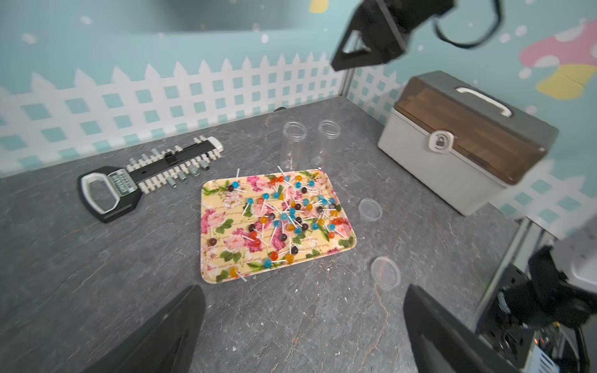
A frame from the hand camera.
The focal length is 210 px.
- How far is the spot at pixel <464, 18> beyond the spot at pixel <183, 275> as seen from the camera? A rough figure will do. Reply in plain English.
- It's 0.21 m farther away.
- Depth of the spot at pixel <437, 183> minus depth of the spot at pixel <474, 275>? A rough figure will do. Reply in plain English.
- Looks like 0.13 m.
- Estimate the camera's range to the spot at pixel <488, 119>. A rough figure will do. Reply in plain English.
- About 0.45 m.
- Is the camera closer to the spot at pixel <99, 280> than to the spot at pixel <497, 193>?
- Yes
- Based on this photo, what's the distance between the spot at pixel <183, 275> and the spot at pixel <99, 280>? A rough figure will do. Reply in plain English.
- I get 0.12 m.
